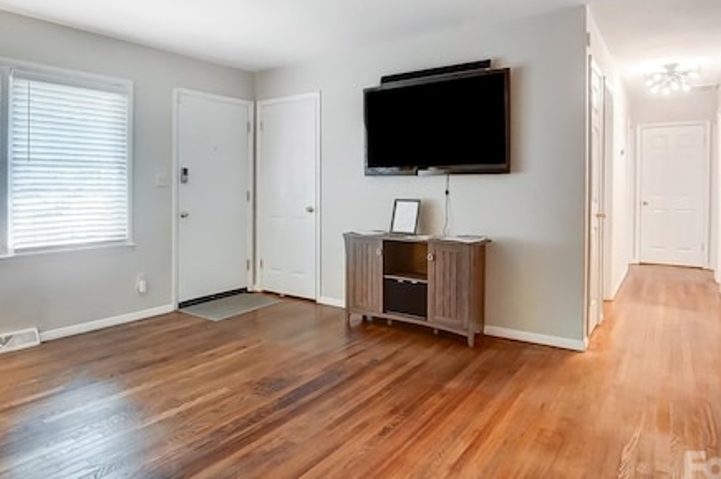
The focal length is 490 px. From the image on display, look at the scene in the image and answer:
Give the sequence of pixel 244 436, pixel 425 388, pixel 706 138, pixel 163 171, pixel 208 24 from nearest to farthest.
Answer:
pixel 244 436
pixel 425 388
pixel 208 24
pixel 163 171
pixel 706 138

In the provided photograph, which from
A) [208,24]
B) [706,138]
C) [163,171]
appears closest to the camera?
[208,24]

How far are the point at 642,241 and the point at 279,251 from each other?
5583mm

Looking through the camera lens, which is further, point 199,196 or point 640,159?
point 640,159

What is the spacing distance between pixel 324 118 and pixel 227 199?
1.31 meters

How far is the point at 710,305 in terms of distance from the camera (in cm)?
503

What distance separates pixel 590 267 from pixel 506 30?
6.30 feet

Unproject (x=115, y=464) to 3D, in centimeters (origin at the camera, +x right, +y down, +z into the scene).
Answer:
(-102, 93, 205)

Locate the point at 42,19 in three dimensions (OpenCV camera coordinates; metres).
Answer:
(-2.36, -1.63, 3.34)

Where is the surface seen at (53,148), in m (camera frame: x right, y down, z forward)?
(-2.33, -0.69, 3.52)

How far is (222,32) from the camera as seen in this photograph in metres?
3.74

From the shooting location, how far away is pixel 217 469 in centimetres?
204

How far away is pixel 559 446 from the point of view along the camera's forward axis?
2312 mm

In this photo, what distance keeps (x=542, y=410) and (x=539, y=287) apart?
1.25 metres

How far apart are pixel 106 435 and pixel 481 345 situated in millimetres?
2508

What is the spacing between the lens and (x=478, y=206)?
3.95 metres

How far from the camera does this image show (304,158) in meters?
4.86

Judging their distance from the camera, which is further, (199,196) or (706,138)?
(706,138)

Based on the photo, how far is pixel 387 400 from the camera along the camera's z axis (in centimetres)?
275

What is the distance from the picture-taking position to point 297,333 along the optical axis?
3.90 meters

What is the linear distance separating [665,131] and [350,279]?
5.66 m

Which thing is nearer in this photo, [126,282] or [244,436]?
[244,436]

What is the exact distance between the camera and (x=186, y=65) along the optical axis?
4436mm
